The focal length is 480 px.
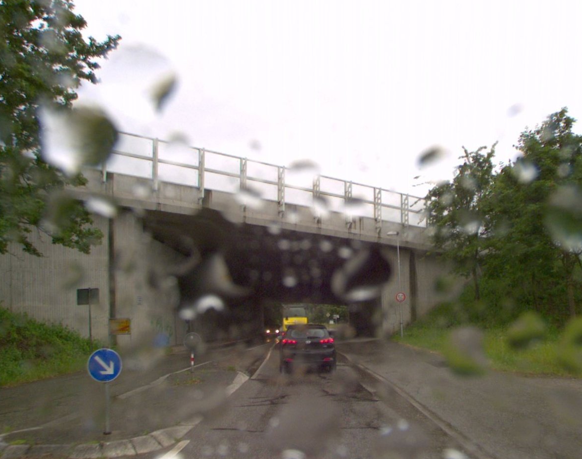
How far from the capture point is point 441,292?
120ft

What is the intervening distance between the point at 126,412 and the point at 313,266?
37.0 metres

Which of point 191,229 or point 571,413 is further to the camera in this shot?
point 191,229

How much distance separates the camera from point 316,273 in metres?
48.0

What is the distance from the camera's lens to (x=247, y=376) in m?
12.7

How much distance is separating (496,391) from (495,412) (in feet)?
6.49

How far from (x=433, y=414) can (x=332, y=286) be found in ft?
176

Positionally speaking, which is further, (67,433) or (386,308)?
(386,308)

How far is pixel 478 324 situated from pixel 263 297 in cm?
4583

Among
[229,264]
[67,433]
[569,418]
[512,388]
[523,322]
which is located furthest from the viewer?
[229,264]

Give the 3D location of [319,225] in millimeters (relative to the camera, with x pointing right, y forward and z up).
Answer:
(1889, 30984, 125)

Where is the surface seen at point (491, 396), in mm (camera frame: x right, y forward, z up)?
(3711, 8314, -3017)

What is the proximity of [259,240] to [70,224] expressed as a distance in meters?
15.9

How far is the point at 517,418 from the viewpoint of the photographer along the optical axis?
653 centimetres

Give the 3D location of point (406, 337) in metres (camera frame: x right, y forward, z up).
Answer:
(6.80, 27.05, -6.16)

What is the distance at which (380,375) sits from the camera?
1245cm

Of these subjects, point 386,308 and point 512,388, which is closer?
point 512,388

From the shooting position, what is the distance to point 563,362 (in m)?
11.8

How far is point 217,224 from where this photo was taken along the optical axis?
1147 inches

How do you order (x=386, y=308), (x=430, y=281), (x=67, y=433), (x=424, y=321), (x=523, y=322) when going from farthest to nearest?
(x=430, y=281)
(x=386, y=308)
(x=424, y=321)
(x=523, y=322)
(x=67, y=433)

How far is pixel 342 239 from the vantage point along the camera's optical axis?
32.9 meters

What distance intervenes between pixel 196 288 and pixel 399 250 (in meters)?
15.7

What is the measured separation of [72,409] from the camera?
18.7ft
